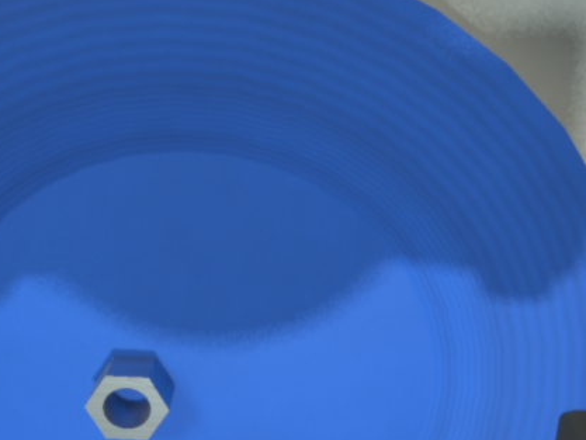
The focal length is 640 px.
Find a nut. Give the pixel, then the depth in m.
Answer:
[124, 413], 0.153 m

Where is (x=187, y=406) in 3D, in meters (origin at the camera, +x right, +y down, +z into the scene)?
(-0.025, 0.044, 0.157)

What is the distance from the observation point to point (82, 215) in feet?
0.46

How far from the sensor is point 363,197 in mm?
138

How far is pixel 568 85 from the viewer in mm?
136

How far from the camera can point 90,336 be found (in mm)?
150

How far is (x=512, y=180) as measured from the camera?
130mm

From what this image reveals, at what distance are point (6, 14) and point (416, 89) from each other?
0.08 meters

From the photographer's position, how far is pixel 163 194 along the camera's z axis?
5.46 inches

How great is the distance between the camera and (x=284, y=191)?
13.9cm

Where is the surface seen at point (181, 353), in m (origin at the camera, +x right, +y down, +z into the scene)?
(-0.026, 0.031, 0.152)

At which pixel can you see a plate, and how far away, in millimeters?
(210, 234), 142 millimeters

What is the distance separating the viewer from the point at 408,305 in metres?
0.15
